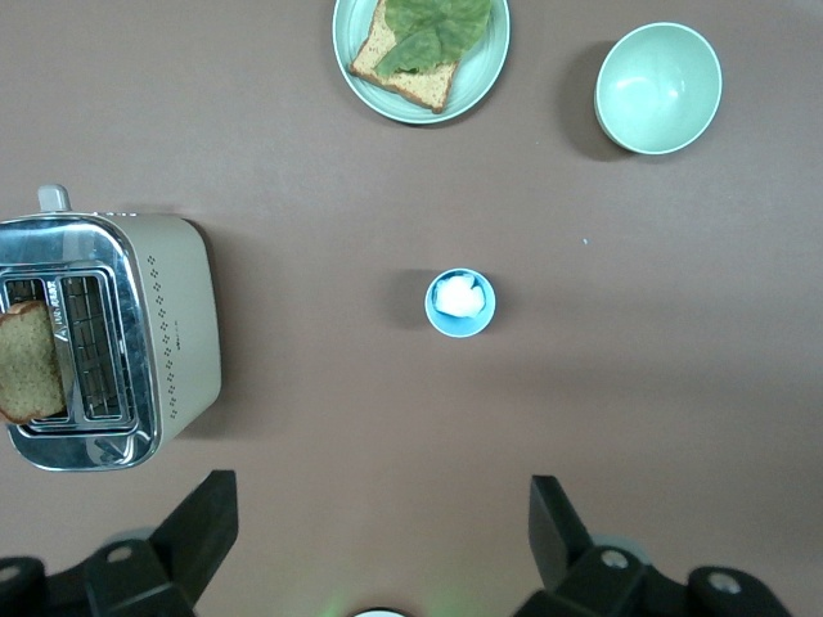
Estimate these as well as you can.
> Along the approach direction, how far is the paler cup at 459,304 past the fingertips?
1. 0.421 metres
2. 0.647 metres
1. 0.421 metres
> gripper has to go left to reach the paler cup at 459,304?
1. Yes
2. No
2. No
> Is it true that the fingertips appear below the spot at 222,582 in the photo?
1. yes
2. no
2. no
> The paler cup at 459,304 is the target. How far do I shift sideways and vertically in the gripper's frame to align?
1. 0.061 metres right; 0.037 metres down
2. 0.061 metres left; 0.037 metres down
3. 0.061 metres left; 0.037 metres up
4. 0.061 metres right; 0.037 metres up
4. 0.061 metres right; 0.037 metres up
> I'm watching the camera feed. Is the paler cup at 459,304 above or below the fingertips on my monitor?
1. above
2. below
1. above
